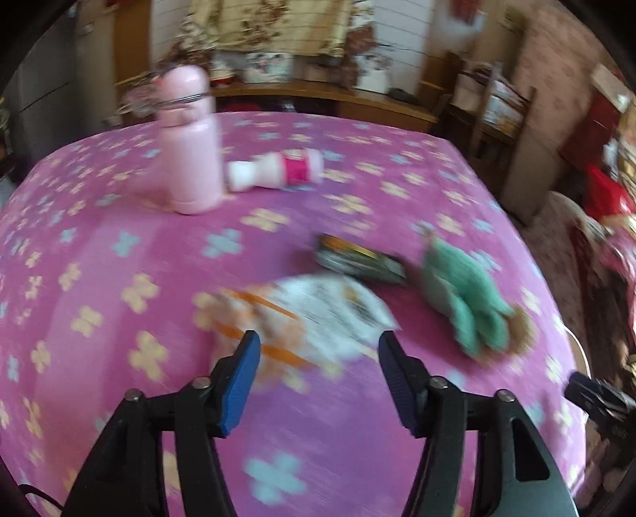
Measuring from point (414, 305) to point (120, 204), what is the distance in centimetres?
39.9

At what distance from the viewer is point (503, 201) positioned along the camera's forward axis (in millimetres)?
1240

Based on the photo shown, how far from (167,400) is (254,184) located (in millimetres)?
266

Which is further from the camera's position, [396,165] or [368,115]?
[368,115]

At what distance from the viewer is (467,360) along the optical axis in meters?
0.184

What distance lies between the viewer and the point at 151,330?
6.55 inches

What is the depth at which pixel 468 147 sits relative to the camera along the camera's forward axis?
39.29 inches

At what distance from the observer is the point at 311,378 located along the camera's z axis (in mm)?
165

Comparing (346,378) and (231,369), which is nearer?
(231,369)

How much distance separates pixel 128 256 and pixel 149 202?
97 millimetres

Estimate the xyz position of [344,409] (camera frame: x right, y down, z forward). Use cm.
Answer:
(1.9, 9.6, 15.3)

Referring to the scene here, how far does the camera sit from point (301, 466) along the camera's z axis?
12.4cm

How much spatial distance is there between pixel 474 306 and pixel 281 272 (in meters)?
0.177

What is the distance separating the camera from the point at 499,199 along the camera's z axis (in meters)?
1.177

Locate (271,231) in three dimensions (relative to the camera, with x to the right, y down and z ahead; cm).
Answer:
(-4.8, -4.3, 25.0)

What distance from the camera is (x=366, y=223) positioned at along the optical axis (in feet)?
0.911

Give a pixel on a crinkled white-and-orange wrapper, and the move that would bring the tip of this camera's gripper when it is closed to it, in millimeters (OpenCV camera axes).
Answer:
(318,314), offset (1, -4, 49)

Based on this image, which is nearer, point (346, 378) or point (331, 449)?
point (331, 449)
